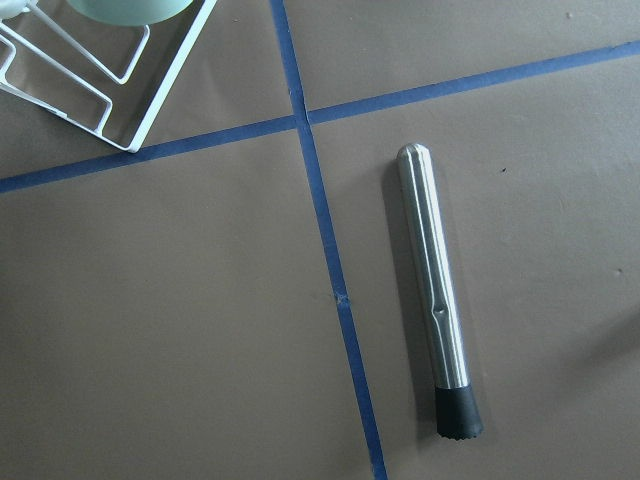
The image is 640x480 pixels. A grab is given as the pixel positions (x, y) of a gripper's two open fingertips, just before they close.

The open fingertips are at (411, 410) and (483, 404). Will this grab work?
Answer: No

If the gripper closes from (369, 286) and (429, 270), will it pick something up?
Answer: No

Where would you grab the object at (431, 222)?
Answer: [[402, 293], [463, 281]]

